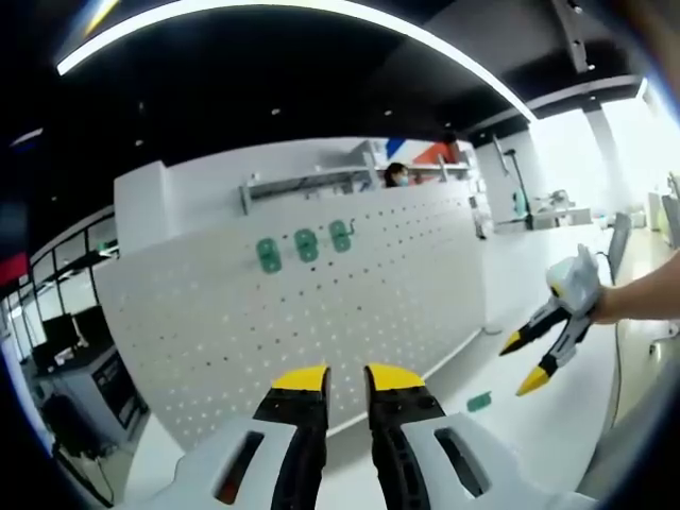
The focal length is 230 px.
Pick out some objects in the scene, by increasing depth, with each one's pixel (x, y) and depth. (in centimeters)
white pegboard: [203, 323], 23.7 cm
green plastic part: [482, 401], 26.1 cm
green plastic part: [269, 256], 27.7 cm
green plastic part: [306, 241], 29.8 cm
green plastic part: [340, 234], 31.9 cm
metal shelf: [346, 176], 283.9 cm

